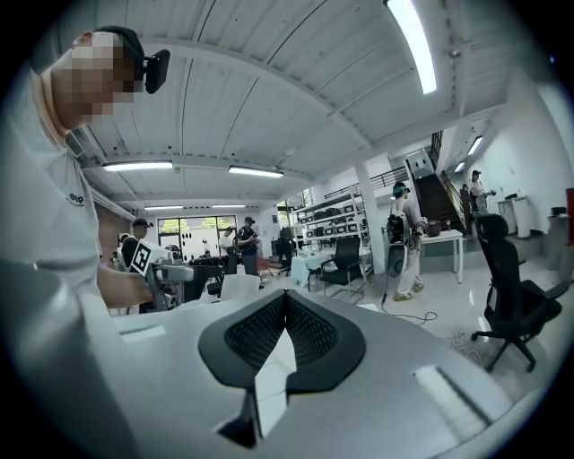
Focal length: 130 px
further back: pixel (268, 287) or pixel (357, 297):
pixel (268, 287)
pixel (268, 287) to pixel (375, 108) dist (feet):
14.0
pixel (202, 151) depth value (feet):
6.9
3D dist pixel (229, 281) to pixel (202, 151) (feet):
7.7
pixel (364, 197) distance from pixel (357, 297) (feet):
7.1
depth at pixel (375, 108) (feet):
5.1
